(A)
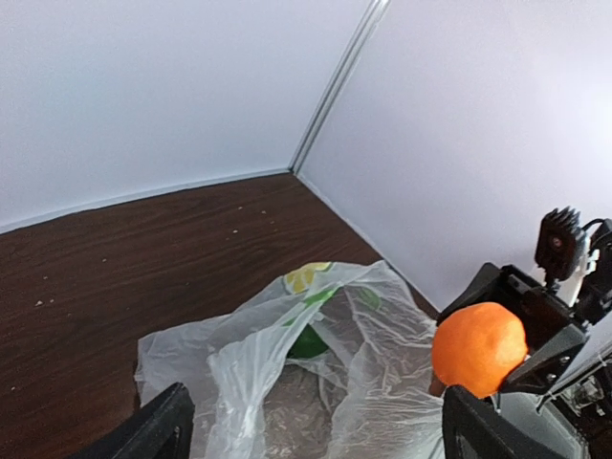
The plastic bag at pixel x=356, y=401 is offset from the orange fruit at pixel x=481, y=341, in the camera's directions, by 55 millimetres left, 148 millimetres down and 204 millimetres forward.
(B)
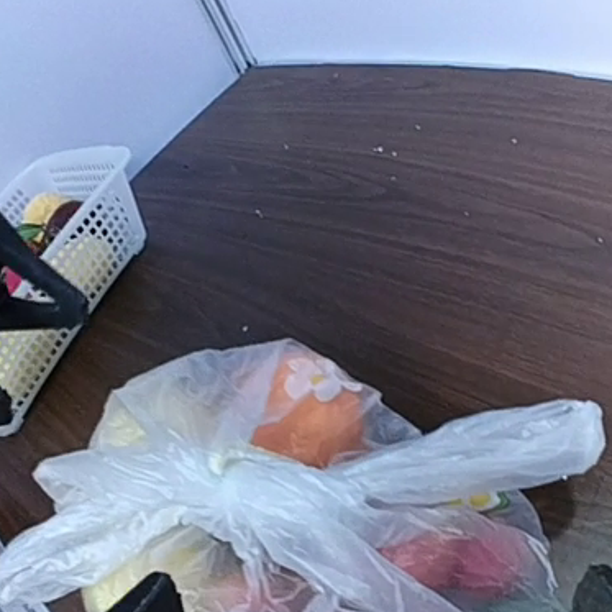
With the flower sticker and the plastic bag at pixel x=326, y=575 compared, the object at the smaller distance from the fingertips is the plastic bag.
